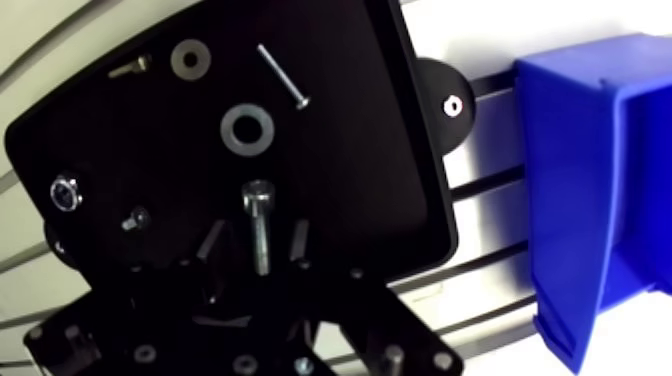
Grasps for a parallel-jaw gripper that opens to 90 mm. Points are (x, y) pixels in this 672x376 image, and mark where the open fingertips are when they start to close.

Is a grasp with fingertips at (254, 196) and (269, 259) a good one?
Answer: No

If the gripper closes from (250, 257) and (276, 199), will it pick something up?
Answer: No

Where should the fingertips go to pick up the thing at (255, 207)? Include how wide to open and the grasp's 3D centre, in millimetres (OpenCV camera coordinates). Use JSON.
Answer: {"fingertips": [[228, 215], [300, 212]], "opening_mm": 34, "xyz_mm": [-32, 7, 178]}

